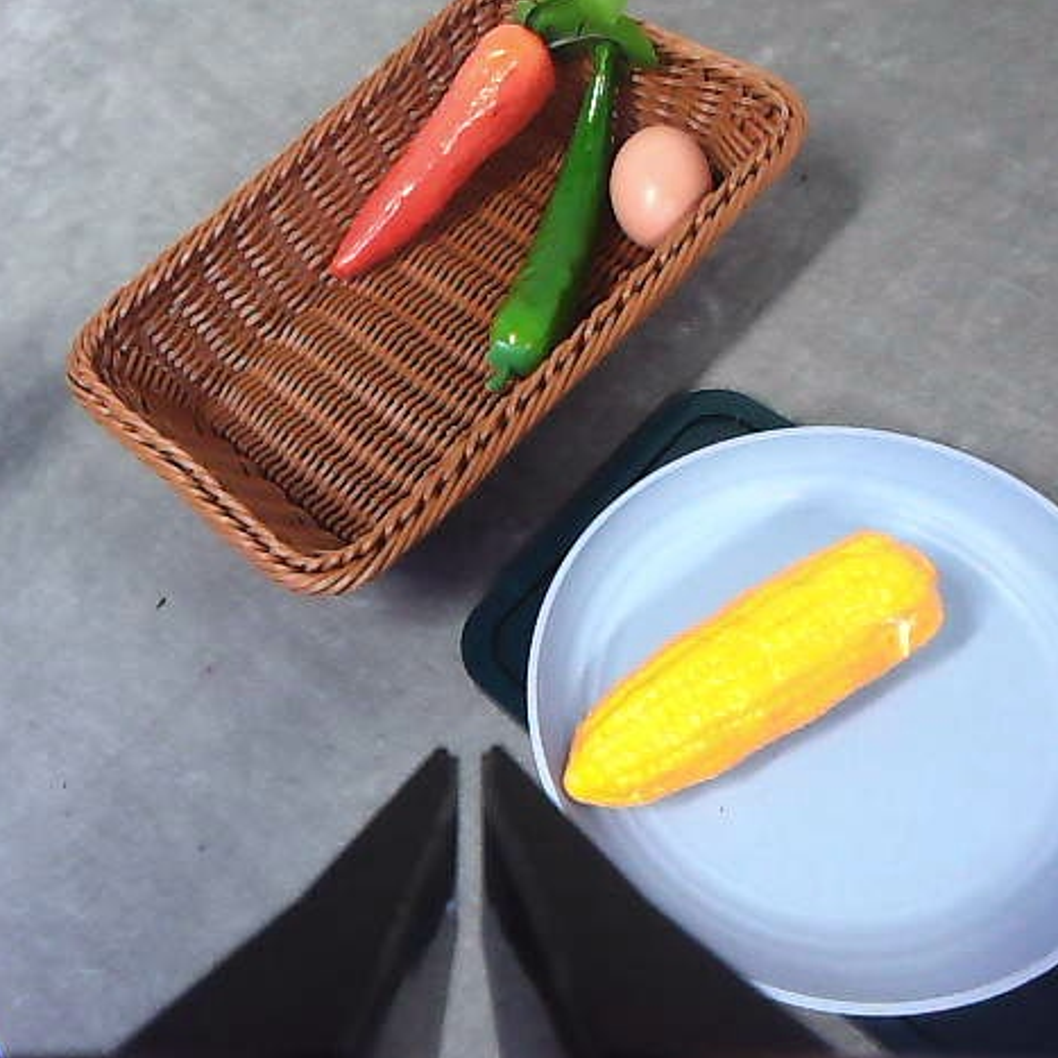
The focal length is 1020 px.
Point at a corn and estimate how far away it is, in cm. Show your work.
Position in the image: (812, 635)
Edge pixels: (569, 789), (927, 562)
Size in the image = sqrt((927 - 569)**2 + (789 - 562)**2) = 424 px
Actual size ~ 13.5 cm
Depth = focal length * actual size / size in the image = 1020 * 13.5 / 424 = 32.5 cm
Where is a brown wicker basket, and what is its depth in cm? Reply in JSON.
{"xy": [313, 408], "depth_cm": 46.1}
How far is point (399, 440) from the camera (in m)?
0.45
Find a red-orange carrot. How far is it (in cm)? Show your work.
Position in the image: (504, 80)
Edge pixels: (361, 272), (538, 37)
Size in the image = sqrt((538 - 361)**2 + (272 - 37)**2) = 294 px
Actual size ~ 13.0 cm
Depth = focal length * actual size / size in the image = 1020 * 13.0 / 294 = 45.1 cm
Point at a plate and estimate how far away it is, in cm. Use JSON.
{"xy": [923, 850], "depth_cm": 32.5}
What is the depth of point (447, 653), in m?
0.40
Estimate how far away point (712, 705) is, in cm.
32.1
